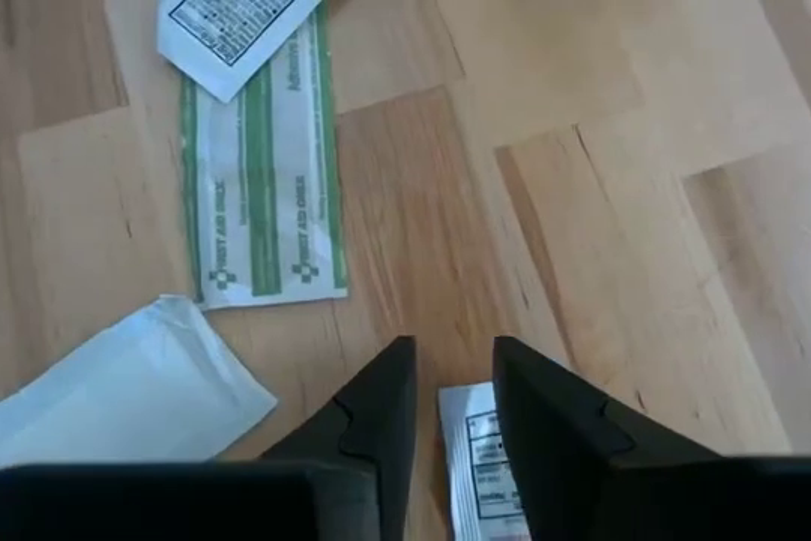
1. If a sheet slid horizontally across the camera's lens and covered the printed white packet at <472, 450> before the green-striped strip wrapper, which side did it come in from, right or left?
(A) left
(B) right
B
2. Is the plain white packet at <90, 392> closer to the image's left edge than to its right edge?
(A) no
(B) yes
B
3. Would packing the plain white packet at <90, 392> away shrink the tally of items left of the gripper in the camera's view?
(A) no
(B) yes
B
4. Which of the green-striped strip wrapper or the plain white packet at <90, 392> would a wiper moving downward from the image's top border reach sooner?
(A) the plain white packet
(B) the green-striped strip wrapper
B
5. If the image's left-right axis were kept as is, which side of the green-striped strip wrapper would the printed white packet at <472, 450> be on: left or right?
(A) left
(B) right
B
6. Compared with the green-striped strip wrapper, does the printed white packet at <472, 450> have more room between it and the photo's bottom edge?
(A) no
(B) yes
A
